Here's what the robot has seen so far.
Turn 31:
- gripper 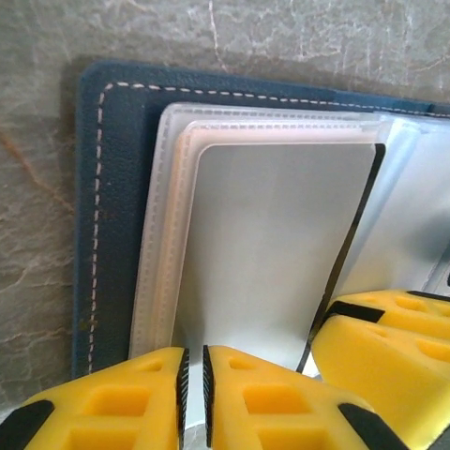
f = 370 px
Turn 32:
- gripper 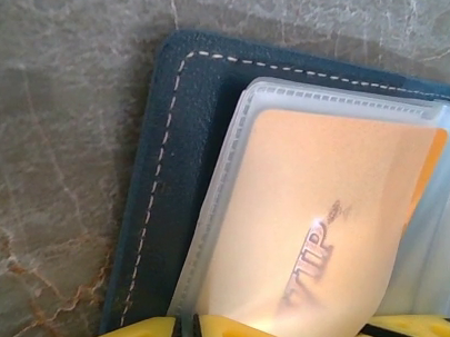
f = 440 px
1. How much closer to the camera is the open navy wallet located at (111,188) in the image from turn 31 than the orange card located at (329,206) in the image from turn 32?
2.2 centimetres
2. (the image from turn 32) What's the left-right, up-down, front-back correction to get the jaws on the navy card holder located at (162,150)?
Left by 0.4 centimetres, up by 4.3 centimetres, back by 0.0 centimetres
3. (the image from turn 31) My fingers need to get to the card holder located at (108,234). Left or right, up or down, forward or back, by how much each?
Left by 1.7 centimetres, up by 3.8 centimetres, back by 0.4 centimetres
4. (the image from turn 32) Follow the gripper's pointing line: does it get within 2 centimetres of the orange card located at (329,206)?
Nope
